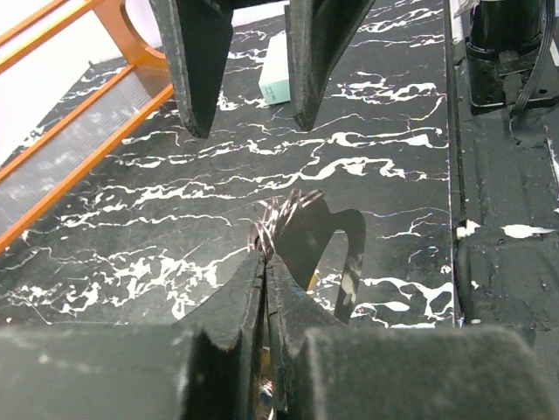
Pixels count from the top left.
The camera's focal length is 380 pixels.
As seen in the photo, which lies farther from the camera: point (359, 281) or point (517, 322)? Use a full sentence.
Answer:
Checking point (359, 281) against point (517, 322), the farther from the camera turns out to be point (359, 281).
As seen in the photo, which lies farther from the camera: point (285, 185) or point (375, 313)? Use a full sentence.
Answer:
Checking point (285, 185) against point (375, 313), the farther from the camera turns out to be point (285, 185).
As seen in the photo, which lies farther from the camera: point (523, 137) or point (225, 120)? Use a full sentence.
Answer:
Checking point (523, 137) against point (225, 120), the farther from the camera turns out to be point (225, 120).
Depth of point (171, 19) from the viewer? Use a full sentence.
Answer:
The camera's distance to point (171, 19) comes out to 13.2 centimetres.
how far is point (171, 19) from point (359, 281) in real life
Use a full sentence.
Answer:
Measured in 3D, the distance from point (359, 281) to point (171, 19) is 21.0 centimetres.
